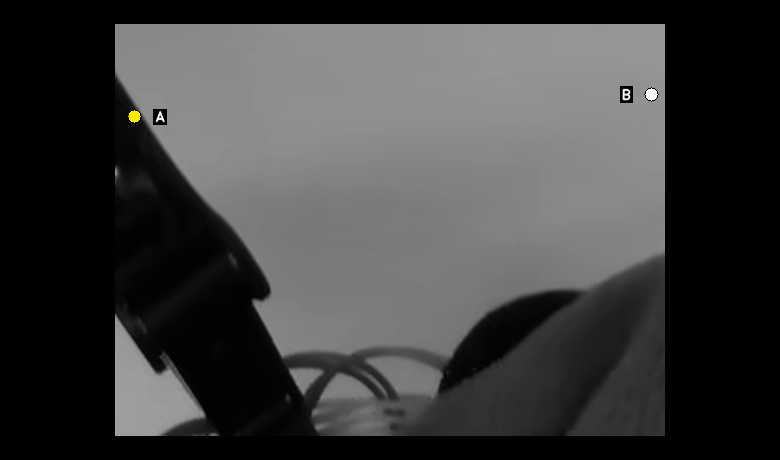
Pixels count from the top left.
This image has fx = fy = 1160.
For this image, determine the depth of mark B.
About 0.433 metres

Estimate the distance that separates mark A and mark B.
About 0.284 metres

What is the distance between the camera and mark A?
About 0.184 metres

